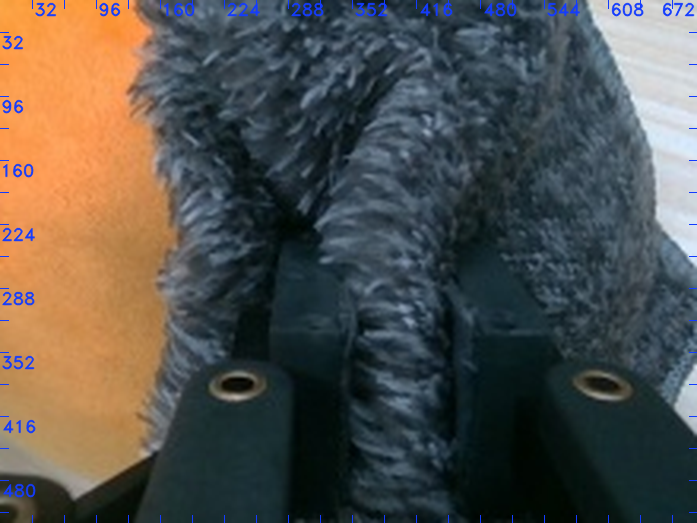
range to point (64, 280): 11.8cm.
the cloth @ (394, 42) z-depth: 8.3cm.
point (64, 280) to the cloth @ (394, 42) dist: 7.2cm.
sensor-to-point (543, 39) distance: 8.6cm.
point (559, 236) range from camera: 10.1cm.
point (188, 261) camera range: 8.7cm.
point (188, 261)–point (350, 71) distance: 3.1cm.
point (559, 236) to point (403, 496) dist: 4.5cm.
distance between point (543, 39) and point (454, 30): 1.1cm.
